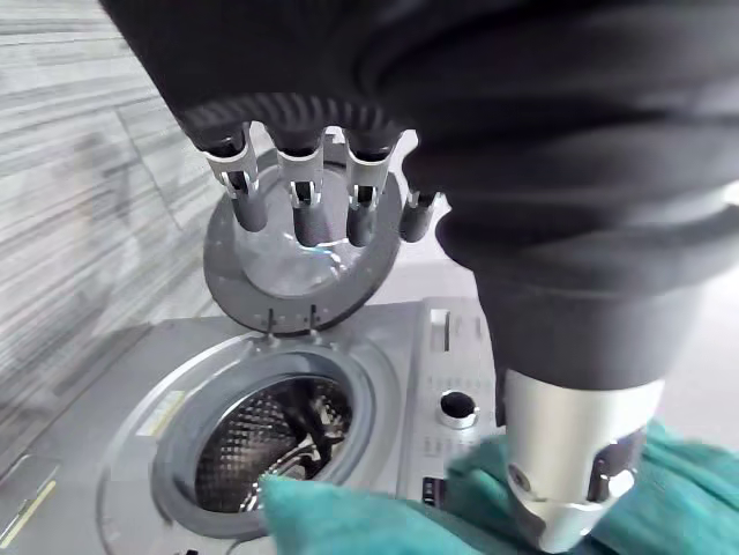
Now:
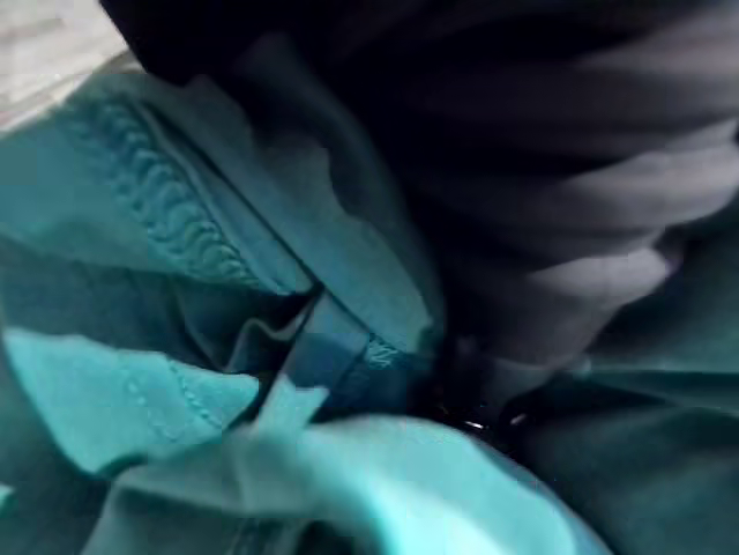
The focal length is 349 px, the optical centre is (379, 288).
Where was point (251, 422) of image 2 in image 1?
out of view
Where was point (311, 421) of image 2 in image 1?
out of view
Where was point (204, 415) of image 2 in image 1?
out of view
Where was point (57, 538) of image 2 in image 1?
out of view
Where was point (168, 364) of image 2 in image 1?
out of view
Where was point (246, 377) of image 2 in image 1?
out of view
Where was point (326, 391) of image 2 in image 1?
out of view
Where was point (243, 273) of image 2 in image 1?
out of view
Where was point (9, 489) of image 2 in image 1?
out of view
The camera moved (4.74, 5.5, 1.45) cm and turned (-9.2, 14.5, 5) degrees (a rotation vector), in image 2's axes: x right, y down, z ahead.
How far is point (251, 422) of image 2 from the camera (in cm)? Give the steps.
Same point in image 1: out of view, so can't triangulate
Depth ≈ 7.1 cm
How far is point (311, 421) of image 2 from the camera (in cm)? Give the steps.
Same point in image 1: out of view, so can't triangulate
Depth ≈ 7.3 cm
